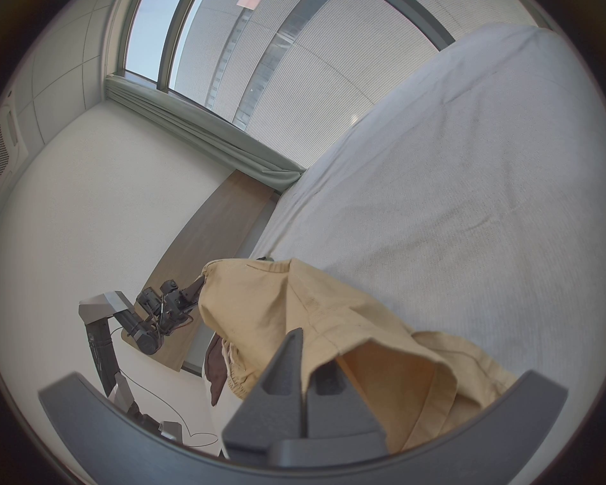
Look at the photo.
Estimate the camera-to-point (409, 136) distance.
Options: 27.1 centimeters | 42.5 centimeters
27.1 centimeters
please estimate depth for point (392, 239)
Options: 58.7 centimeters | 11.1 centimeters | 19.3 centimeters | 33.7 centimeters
19.3 centimeters
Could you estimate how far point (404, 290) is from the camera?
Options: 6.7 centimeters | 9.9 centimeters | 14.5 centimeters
14.5 centimeters
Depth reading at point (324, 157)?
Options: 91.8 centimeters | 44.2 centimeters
91.8 centimeters
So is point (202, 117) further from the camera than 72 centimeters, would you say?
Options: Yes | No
Yes
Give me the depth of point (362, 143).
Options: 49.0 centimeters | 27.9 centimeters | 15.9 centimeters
49.0 centimeters
